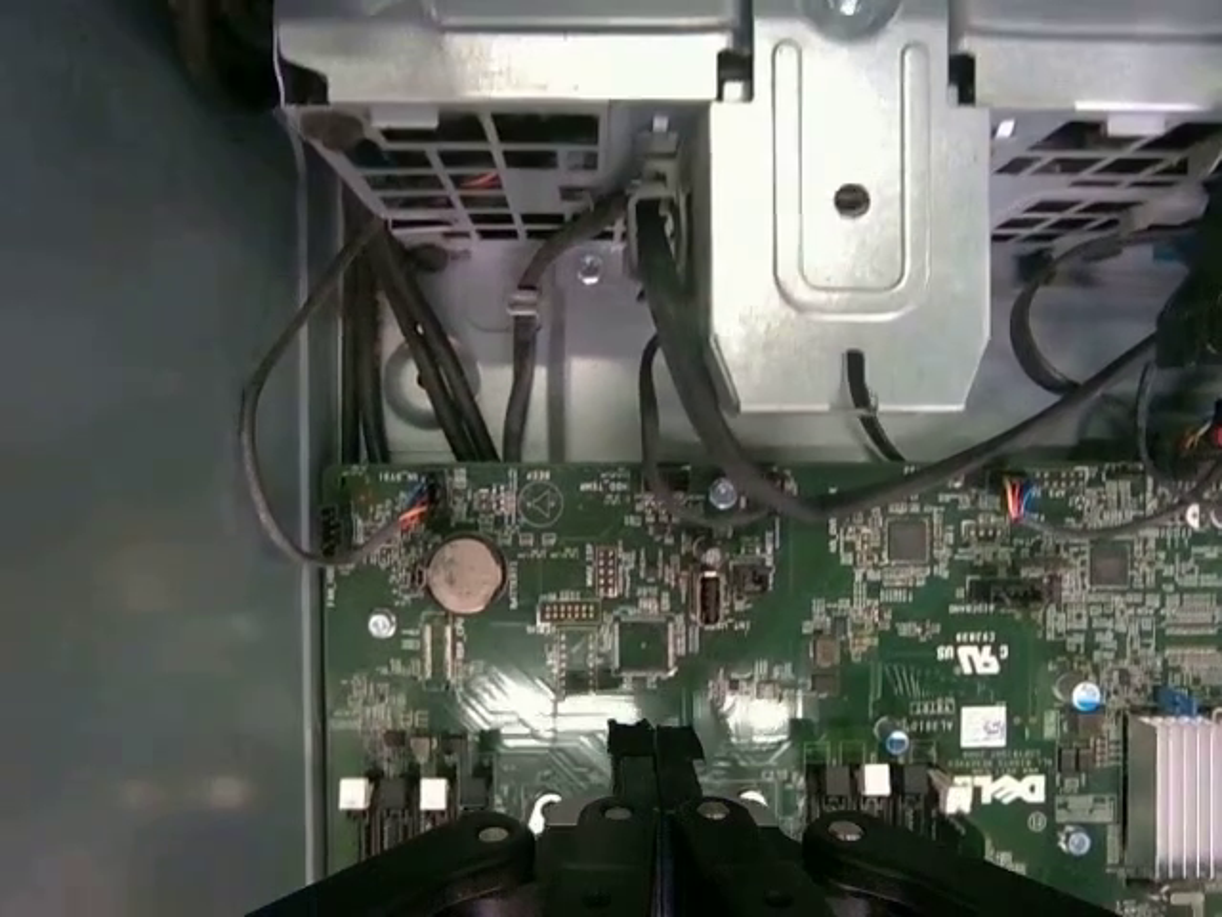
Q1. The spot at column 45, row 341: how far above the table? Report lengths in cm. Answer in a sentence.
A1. Measured up from the table, the spot at column 45, row 341 is at 1.9 cm.

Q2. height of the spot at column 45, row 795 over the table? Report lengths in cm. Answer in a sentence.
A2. The spot at column 45, row 795 is 1.8 cm above the table.

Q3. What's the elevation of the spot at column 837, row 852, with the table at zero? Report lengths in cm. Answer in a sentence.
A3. The spot at column 837, row 852 is 2.3 cm above the table.

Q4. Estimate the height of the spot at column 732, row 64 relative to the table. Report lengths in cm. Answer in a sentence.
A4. Measured up from the table, the spot at column 732, row 64 is at 0.0 cm.

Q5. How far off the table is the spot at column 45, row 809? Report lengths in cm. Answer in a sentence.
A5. Measured up from the table, the spot at column 45, row 809 is at 1.8 cm.

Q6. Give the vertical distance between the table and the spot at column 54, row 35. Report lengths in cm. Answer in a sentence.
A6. The spot at column 54, row 35 is 1.6 cm above the table.

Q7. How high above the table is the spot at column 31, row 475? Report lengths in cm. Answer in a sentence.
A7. Measured up from the table, the spot at column 31, row 475 is at 2.1 cm.

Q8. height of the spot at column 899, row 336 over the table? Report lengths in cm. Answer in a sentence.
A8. Measured up from the table, the spot at column 899, row 336 is at 0.0 cm.

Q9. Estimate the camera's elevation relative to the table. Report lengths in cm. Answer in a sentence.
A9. The camera is 12.7 cm above the table.

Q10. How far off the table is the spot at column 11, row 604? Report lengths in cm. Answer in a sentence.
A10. The spot at column 11, row 604 is 2.5 cm above the table.

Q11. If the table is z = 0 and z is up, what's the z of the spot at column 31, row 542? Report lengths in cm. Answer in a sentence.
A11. The spot at column 31, row 542 is 2.1 cm above the table.

